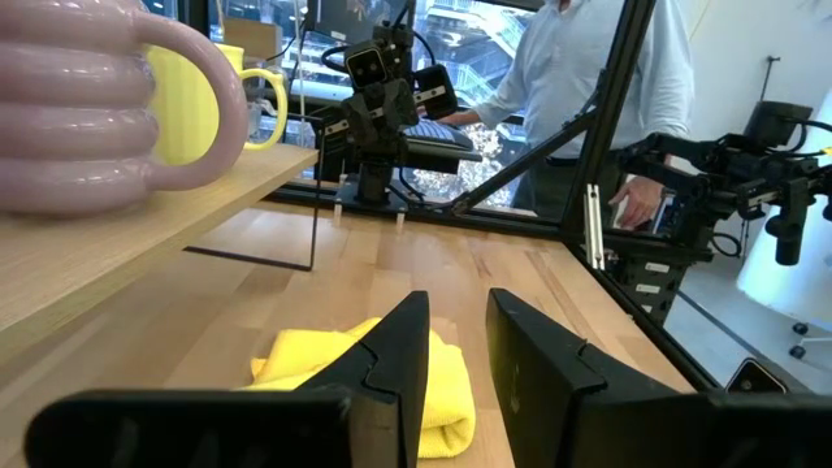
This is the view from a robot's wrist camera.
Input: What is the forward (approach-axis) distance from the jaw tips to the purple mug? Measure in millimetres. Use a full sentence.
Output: Along the gripper's pointing direction, the purple mug lies ahead of the fingertips by 104 millimeters.
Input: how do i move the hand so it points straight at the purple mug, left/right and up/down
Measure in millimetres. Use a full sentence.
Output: The horizontal and vertical correction to target the purple mug is 174 millimeters to the left and 18 millimeters up.
